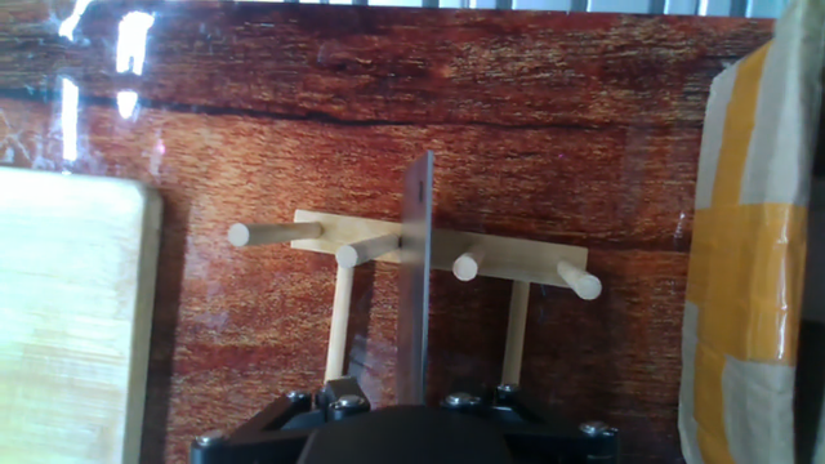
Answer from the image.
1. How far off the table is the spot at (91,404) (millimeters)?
16 mm
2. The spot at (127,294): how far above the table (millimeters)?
17 mm
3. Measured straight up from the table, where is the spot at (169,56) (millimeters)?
0 mm
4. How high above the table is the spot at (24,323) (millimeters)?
17 mm
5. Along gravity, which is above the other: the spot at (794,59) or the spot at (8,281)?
the spot at (794,59)
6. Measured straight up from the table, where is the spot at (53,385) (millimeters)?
16 mm
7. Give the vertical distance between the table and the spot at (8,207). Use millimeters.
17 mm
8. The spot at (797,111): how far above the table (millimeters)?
127 mm
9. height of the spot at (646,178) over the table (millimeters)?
0 mm
